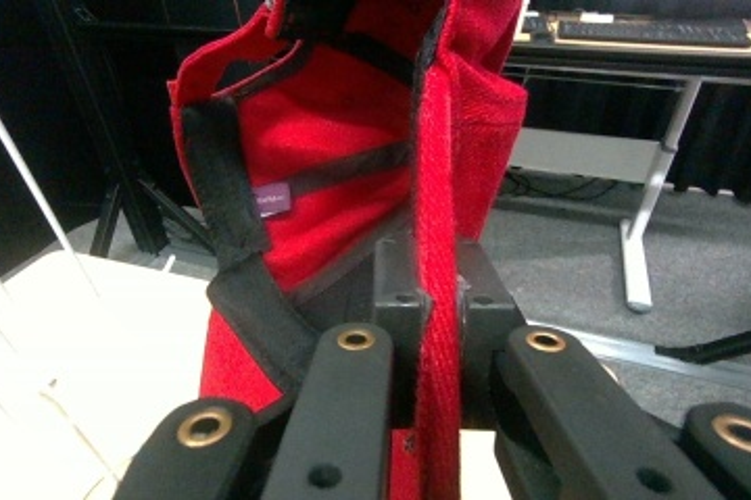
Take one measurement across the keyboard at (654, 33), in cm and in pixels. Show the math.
Actual span ≈ 46.0 cm
Opposite edges: (558, 33), (745, 33)
Apparent span = 745 − 558 = 187 px
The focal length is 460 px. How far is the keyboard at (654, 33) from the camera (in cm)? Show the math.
Distance from the camera = focal length × actual span ÷ apparent span = 460 × 46.0 ÷ 187 = 113.2 cm
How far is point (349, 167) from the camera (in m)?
0.196
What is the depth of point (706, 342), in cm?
128.3
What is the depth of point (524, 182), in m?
2.081
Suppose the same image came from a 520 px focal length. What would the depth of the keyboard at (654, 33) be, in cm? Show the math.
Distance from the camera = focal length × actual span ÷ apparent span = 520 × 46.0 ÷ 187 = 127.9 cm
